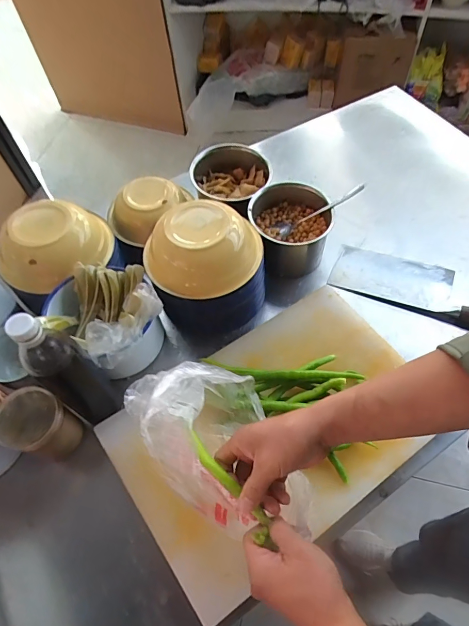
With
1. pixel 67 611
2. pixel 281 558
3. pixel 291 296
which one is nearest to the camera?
pixel 281 558

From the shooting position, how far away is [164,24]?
74.08 inches

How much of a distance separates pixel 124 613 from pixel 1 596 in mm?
153

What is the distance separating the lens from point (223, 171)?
82.0 cm

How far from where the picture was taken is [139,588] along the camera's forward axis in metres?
0.470

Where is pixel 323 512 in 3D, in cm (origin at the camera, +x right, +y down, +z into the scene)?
(13.1, 29.1, 50.5)

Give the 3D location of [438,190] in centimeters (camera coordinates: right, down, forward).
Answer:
(48.5, -27.6, 89.2)

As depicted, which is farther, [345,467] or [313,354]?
[313,354]

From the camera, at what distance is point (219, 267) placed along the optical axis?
62.4 centimetres

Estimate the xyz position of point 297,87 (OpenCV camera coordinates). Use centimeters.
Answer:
(36.7, -117.0, 220.0)

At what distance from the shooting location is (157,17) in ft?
6.130

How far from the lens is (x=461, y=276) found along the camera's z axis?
0.718 metres

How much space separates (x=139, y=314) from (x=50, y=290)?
178 millimetres

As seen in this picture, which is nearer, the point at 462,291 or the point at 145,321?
the point at 145,321

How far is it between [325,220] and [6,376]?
592mm

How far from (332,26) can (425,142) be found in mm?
1341

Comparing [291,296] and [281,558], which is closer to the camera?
[281,558]

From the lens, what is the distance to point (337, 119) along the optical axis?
109.2 cm

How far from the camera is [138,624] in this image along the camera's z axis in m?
0.451

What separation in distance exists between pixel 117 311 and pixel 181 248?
5.81 inches

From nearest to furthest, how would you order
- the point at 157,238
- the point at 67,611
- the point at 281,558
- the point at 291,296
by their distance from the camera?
the point at 281,558 < the point at 67,611 < the point at 157,238 < the point at 291,296

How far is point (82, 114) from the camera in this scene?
237.0cm

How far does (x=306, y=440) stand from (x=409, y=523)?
3.670ft
